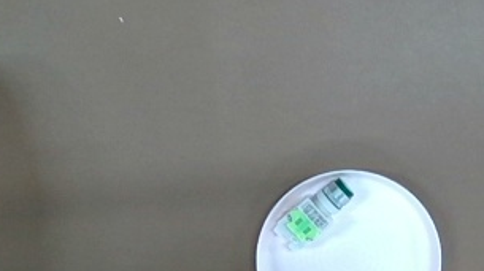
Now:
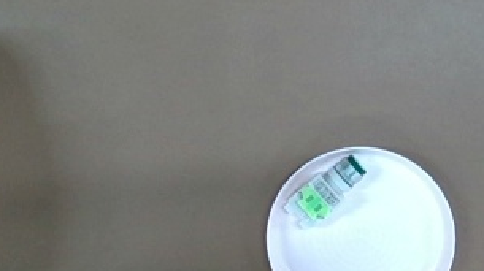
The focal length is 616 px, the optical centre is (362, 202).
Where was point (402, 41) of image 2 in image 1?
[387, 67]
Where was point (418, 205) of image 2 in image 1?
[405, 225]
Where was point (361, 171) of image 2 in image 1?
[348, 194]
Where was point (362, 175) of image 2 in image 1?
[350, 197]
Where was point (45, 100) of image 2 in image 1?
[34, 126]
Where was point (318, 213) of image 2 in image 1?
[306, 235]
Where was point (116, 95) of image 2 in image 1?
[106, 121]
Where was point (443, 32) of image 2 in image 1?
[427, 57]
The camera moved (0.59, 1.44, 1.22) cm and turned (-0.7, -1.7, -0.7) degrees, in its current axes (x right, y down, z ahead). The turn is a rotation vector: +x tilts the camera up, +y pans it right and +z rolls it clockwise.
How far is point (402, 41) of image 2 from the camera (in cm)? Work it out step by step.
Match in image 1: (387, 67)
Lens distortion: small
Without the rotation = (387, 67) rotated by (0.7, 1.7, 0.7) degrees = (407, 59)
Shift in y = 59 - 41 = 18 px
Pixels from centre = 59 - 202 = -143 px
Depth = (focal length × move down - pixels from centre × move ahead) / shift = (616 × 1.44 - (-143) × 1.22) / 18 = (887.04 - (-174.46)) / 18 = 1061.5 / 18 = 59.0 cm
